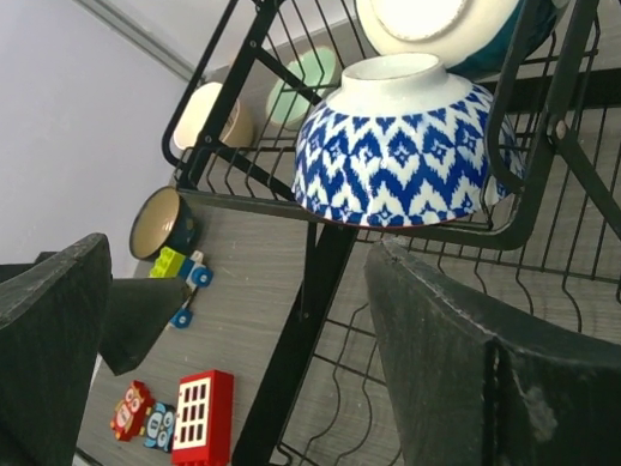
In this wrist-cam shot, is the rack at x=591, y=229 right of the fingers? (yes/no)
=> yes
What's the range from the camera to the rack at x=591, y=229? (in metres)
=> 0.394 m or so.
